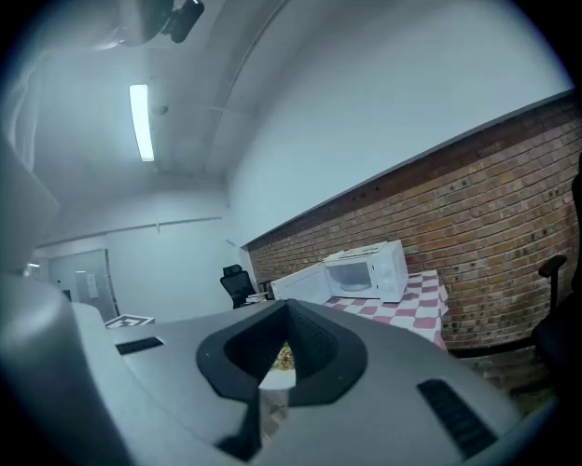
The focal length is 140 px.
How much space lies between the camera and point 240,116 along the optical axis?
5.224 ft

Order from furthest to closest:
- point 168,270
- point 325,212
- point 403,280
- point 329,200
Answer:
point 168,270 > point 325,212 > point 329,200 > point 403,280

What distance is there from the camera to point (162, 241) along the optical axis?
1988 mm

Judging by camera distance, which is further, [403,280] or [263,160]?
[263,160]

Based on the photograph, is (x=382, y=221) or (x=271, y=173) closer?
(x=382, y=221)

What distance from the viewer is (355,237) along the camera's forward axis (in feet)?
3.467

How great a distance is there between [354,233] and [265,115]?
1.764 m

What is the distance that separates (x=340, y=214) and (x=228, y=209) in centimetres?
247.0

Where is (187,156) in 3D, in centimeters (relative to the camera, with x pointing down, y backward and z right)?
(-137.5, -199.7, -186.0)

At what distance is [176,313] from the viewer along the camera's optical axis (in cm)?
182.5

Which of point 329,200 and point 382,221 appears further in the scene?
point 329,200

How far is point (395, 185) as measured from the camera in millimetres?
775

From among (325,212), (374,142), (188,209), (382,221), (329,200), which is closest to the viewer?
(374,142)

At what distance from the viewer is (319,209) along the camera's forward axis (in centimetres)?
128.6

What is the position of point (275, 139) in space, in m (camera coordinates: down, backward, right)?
(-1.043, -1.393, -0.171)

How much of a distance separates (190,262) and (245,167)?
1.914 meters

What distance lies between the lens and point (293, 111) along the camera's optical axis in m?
1.130

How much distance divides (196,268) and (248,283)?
1010mm

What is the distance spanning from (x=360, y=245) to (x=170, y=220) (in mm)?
2999

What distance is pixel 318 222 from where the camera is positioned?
1.322 m

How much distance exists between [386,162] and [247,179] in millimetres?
1849

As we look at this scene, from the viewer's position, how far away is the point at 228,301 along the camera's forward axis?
7.838 ft

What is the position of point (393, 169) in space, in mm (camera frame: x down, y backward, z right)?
(-386, -701, 618)
